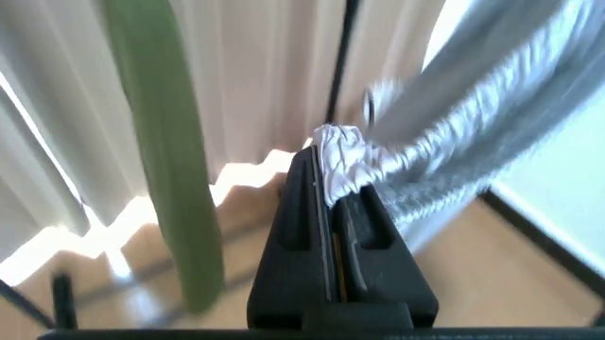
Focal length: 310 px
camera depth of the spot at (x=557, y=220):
1071mm
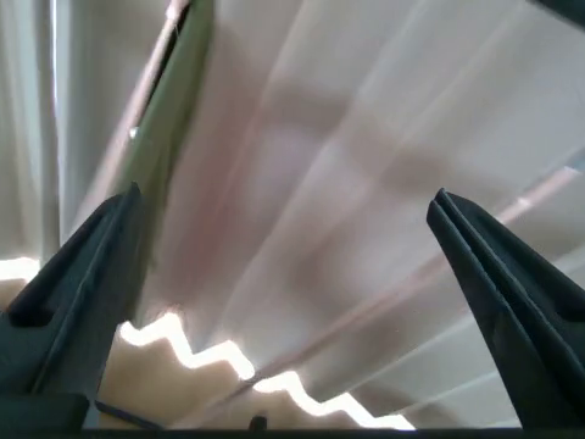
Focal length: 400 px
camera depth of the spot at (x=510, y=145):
533mm
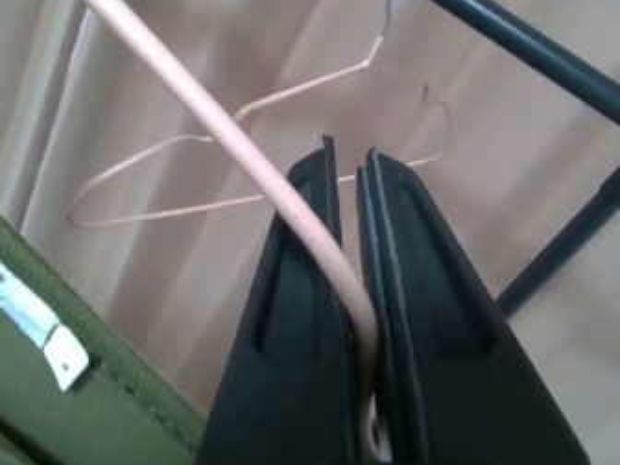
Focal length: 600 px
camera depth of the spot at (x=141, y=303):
1116mm
